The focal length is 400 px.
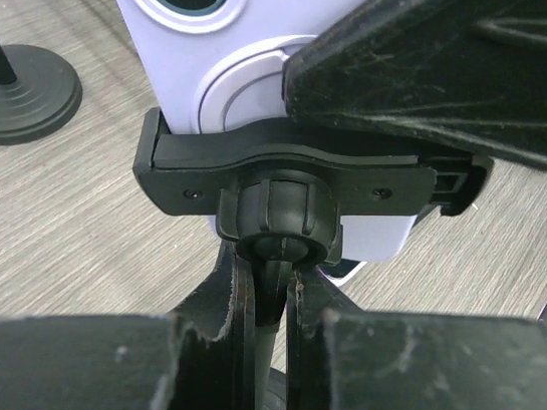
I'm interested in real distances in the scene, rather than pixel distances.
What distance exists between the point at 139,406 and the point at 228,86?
0.075 m

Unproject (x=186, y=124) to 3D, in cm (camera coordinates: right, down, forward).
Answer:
(-2.3, -2.1, 10.4)

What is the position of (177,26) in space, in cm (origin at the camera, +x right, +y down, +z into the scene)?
(-2.0, -3.7, 8.1)

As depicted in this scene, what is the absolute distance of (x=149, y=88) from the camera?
0.388 meters

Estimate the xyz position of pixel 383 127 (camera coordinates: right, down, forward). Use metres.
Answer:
(0.022, -0.016, 0.079)

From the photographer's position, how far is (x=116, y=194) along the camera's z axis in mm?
325

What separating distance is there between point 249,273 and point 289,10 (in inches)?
2.53

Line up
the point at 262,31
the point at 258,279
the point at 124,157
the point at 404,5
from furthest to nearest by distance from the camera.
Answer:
the point at 124,157
the point at 258,279
the point at 262,31
the point at 404,5

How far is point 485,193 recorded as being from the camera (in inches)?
15.12

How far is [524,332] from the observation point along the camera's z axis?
3.3 cm

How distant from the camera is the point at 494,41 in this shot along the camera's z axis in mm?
61

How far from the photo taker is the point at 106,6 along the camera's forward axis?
439 mm

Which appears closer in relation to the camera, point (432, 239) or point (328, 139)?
point (328, 139)

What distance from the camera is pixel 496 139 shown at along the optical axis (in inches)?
2.95

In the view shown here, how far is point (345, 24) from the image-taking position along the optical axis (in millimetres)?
69

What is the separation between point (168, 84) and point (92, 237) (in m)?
0.245

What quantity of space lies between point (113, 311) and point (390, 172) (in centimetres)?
24.7

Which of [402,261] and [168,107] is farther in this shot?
[402,261]

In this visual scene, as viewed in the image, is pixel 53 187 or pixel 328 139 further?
pixel 53 187

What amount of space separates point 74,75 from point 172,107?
0.324m

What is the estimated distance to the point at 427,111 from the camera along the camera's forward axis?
0.074 meters

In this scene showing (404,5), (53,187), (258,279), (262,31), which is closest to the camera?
(404,5)

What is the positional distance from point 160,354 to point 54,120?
1.203ft
